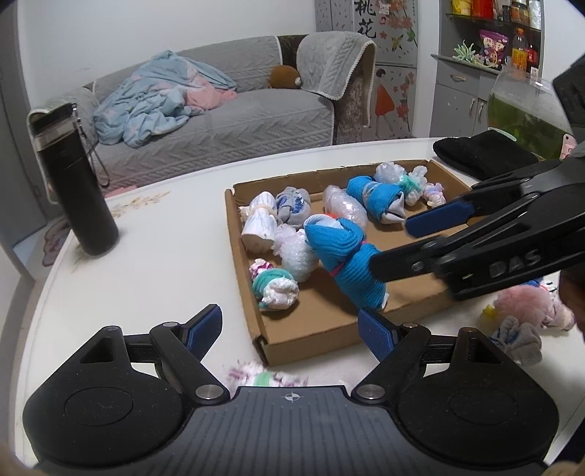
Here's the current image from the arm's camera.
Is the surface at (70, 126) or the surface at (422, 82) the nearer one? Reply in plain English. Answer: Pretty sure it's the surface at (70, 126).
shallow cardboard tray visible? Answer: yep
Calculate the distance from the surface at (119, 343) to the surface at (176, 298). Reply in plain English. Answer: About 8.2 inches apart.
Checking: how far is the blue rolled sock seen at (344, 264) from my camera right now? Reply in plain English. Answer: It's roughly 8.6 inches from the lens.
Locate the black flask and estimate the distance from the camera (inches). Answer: (73, 183), 10.2 inches
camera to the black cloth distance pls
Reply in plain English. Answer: Roughly 16.3 inches from the viewpoint.
